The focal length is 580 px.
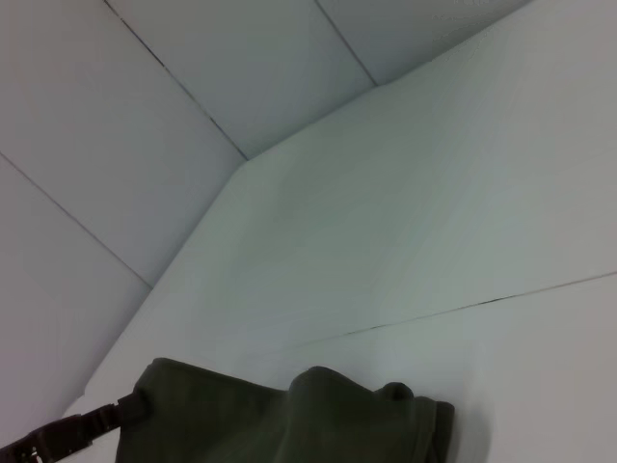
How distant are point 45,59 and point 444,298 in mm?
881

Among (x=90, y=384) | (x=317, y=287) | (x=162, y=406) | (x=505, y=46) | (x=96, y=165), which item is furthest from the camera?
(x=96, y=165)

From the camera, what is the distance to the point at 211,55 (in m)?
1.14

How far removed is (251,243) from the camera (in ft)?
2.93

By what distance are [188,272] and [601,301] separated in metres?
0.74

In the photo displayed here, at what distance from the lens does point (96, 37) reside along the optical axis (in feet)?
3.67

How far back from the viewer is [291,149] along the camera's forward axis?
3.678ft

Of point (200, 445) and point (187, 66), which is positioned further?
point (187, 66)

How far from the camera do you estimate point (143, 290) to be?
1.08 metres

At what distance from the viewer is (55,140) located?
102.1 cm

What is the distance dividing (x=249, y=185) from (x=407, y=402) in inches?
30.36

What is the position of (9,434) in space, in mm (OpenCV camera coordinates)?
(-449, 295, 865)

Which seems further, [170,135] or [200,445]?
[170,135]

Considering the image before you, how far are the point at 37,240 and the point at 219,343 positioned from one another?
43.5 cm

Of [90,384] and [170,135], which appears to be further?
[170,135]

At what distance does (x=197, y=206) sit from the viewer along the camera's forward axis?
3.946ft

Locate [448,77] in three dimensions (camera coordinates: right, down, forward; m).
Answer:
(0.192, -0.224, 0.841)

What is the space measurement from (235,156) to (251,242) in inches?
17.67

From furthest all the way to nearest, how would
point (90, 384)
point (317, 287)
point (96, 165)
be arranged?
point (96, 165)
point (90, 384)
point (317, 287)

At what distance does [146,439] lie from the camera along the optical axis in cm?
49.2

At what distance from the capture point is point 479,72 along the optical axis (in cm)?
78.3

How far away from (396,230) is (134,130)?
2.301 feet

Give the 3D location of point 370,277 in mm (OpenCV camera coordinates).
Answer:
(57, 44, 589)
